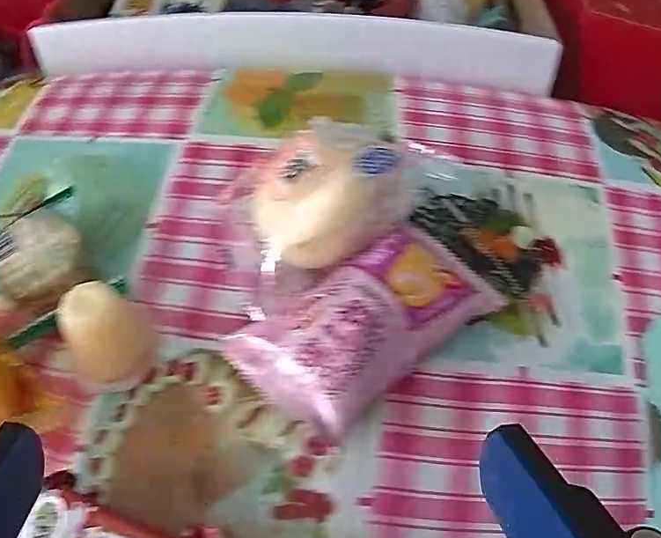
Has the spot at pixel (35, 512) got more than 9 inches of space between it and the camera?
No
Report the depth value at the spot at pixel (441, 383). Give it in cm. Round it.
About 23 centimetres
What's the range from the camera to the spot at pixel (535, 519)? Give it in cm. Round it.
About 9 centimetres
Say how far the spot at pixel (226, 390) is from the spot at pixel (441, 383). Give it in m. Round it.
About 0.09 metres
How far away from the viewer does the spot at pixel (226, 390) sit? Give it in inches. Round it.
About 9 inches
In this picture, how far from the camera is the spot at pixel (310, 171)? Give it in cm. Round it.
About 23 centimetres
